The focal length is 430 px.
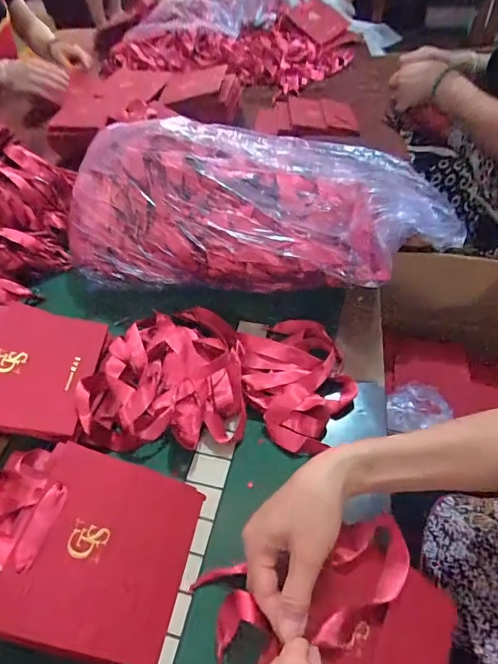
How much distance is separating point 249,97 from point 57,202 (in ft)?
1.936

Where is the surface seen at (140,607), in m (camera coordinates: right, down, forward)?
(-0.089, 0.225, 0.348)

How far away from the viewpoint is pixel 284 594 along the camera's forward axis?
304 mm

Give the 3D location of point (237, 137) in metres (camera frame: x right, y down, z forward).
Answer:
(-0.015, -0.242, 0.530)

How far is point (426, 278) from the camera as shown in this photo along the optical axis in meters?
0.773

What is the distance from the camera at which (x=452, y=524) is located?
0.484 meters

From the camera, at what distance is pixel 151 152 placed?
19.29 inches

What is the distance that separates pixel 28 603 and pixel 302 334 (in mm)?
362

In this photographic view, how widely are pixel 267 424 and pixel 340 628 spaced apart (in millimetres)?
189

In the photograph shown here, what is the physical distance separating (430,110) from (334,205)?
511mm

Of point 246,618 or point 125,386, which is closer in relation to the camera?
point 246,618

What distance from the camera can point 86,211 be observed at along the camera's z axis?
0.552 meters

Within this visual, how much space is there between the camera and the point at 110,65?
1.142 m

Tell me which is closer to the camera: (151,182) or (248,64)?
(151,182)

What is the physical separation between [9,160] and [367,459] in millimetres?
645

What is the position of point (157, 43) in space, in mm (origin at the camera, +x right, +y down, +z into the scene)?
(-252, -793, 1170)

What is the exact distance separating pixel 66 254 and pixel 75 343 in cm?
21.1

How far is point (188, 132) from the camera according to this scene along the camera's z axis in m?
0.508

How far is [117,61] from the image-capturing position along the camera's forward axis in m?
1.124

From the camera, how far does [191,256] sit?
50.3cm

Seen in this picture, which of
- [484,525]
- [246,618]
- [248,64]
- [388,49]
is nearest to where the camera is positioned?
[246,618]

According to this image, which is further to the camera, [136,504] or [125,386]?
[125,386]

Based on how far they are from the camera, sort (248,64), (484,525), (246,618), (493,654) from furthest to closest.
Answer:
(248,64) → (484,525) → (493,654) → (246,618)
